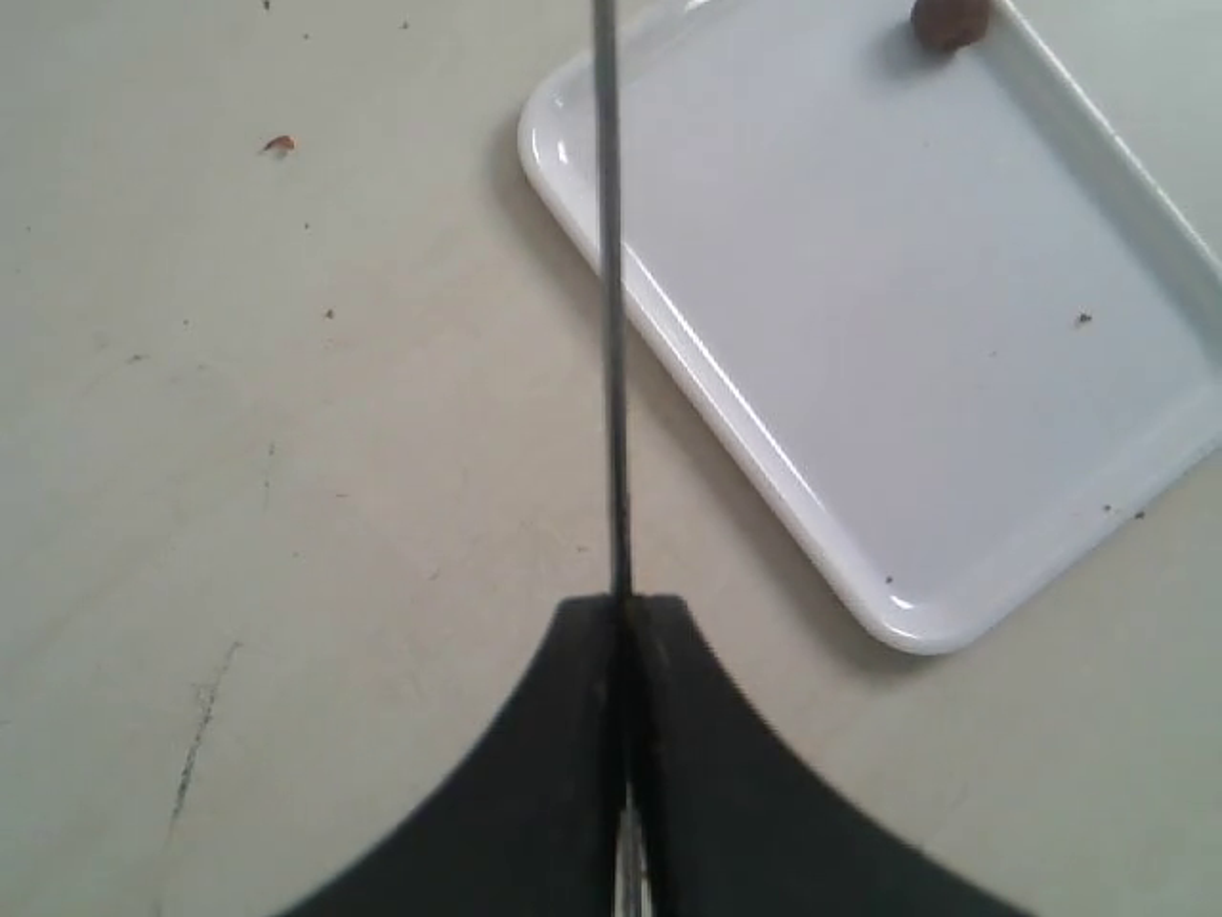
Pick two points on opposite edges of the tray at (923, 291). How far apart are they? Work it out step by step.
Real span ≈ 19.3 cm
Edges: (699, 410), (1096, 109)
Span in pixels = √((1096 - 699)² + (410 - 109)²) = 498 px
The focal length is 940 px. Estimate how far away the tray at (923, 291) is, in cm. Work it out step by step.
Distance = focal length × real span / span in pixels = 940 × 19.3 / 498 = 36.4 cm
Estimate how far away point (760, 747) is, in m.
0.08
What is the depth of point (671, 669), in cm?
9.5
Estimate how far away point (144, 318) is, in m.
0.35
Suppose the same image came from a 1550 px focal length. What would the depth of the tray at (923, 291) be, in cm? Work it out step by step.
Distance = focal length × real span / span in pixels = 1550 × 19.3 / 498 = 60.1 cm
